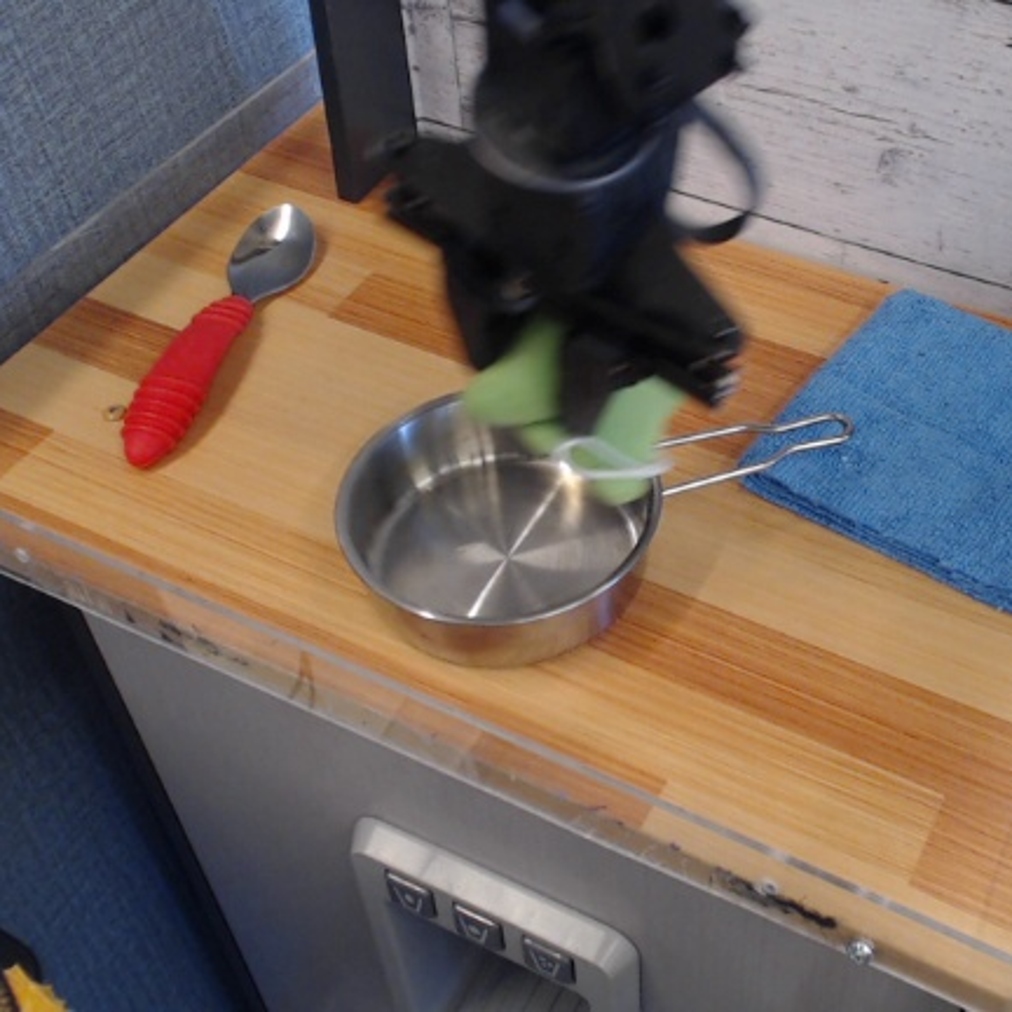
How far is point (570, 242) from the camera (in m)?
0.328
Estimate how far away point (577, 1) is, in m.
0.279
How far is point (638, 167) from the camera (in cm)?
33.3
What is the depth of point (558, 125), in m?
0.293
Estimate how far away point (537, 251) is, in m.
0.339
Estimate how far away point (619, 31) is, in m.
0.266
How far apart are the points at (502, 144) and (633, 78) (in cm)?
3.7
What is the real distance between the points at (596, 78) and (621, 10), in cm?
2.6
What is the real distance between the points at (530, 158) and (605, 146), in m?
0.016
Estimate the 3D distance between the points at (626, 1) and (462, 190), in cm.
10.4
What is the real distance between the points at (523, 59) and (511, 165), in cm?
2.3
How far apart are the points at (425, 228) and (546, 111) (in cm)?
9.0
